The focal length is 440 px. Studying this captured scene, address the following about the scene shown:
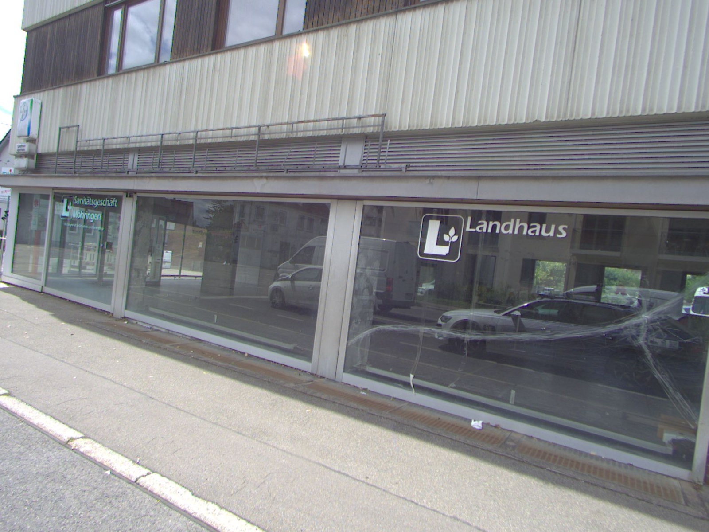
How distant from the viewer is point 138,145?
313 inches

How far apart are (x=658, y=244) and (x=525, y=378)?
8.96 meters

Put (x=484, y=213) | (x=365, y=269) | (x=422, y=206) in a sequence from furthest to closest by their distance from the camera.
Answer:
(x=365, y=269) > (x=422, y=206) > (x=484, y=213)

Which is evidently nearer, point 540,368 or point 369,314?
point 369,314

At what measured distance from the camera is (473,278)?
10232mm

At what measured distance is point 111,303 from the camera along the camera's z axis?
841cm

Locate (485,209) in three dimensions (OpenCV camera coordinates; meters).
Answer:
(1.41, -0.59, 4.80)

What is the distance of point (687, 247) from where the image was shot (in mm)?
12579

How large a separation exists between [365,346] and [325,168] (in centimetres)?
235

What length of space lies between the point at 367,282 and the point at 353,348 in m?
0.87

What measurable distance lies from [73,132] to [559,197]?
9.62m

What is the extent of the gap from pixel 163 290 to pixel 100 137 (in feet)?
16.4

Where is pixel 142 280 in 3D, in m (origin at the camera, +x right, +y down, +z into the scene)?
(-4.12, 0.28, 8.37)

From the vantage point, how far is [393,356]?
281 inches

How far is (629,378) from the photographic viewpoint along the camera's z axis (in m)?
8.09

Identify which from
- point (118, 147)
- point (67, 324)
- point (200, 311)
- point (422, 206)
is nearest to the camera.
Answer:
point (422, 206)

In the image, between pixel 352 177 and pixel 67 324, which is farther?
pixel 67 324

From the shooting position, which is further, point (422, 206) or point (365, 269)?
point (365, 269)

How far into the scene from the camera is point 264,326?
851 centimetres

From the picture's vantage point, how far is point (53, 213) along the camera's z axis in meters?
9.61

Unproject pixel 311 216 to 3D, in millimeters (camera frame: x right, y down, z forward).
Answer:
(-1240, -1358, 12527)

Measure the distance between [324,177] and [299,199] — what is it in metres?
0.68

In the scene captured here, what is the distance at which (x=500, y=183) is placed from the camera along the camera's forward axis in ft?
14.4
